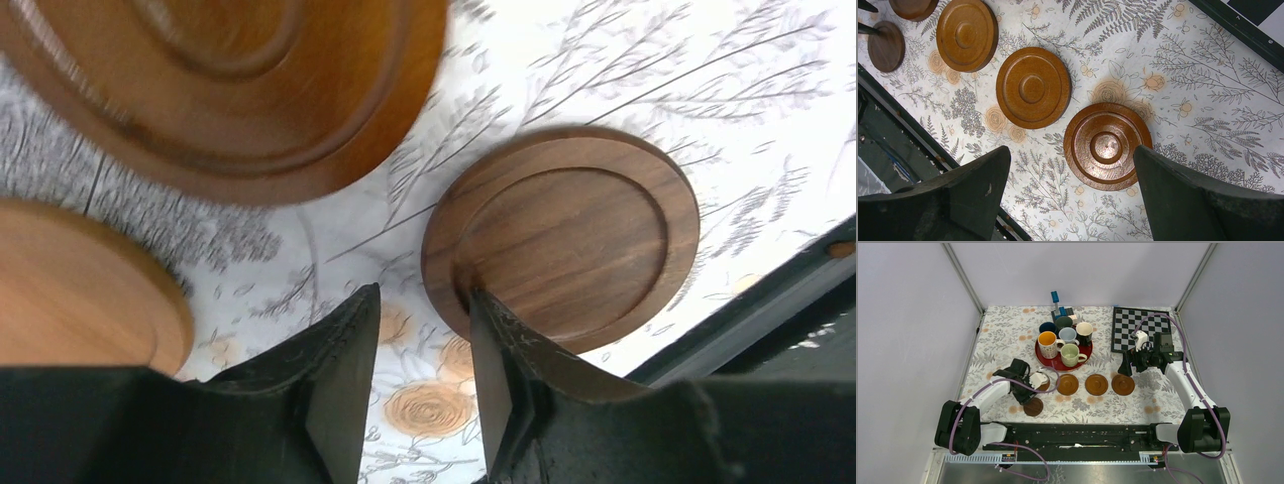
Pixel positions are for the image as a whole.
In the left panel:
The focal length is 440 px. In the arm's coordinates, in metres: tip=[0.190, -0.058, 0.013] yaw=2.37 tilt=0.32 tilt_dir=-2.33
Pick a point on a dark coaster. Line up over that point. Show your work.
Dark coaster: pixel (561, 238)
Spot straight below the gripper: (423, 295)
Offset right in the picture ≈ 0.043 m
Offset up in the picture ≈ 0.024 m
Picture right, in the arm's axes = (cos(yaw), sin(yaw)) = (cos(2.37), sin(2.37)) = (-0.717, 0.697)
Picture up, in the arm's axes = (-sin(yaw), cos(yaw)) = (-0.697, -0.717)
Move = offset right × picture right + offset up × picture up = 0.043 × (-0.717, 0.697) + 0.024 × (-0.697, -0.717) = (-0.048, 0.013) m
New position = tip + move = (0.190, -0.058) + (-0.048, 0.013) = (0.142, -0.045) m
Length of the move = √((-0.048)² + 0.013²) = 0.050 m
Already lined up (within 0.02 m)? 0.050 ≥ 0.02, so no
